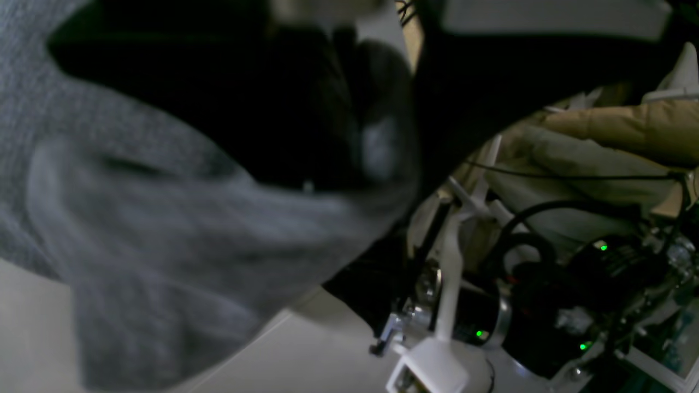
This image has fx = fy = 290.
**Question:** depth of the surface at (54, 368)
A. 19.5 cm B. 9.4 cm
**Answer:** A. 19.5 cm

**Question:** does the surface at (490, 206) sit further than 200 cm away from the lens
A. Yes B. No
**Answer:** B. No

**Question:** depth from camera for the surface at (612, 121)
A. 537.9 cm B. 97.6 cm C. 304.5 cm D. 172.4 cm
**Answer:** B. 97.6 cm

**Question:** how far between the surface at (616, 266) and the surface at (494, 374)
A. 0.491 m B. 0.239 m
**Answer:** A. 0.491 m

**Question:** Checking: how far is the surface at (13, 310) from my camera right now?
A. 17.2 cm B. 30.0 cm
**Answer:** A. 17.2 cm

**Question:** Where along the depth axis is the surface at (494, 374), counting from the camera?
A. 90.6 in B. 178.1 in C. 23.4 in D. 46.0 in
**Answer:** C. 23.4 in

